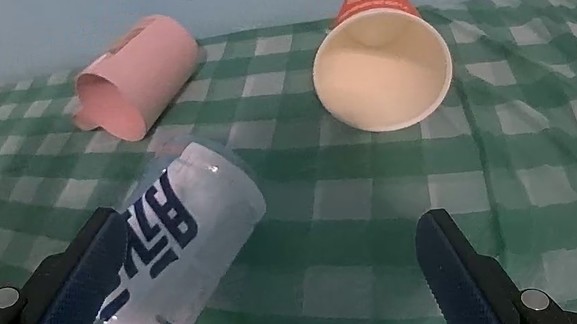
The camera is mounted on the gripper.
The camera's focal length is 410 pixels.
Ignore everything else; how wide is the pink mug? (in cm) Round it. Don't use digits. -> Seven centimetres.
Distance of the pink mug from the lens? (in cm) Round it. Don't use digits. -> Thirty centimetres.
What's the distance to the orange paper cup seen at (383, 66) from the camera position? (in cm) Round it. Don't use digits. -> Thirty centimetres.
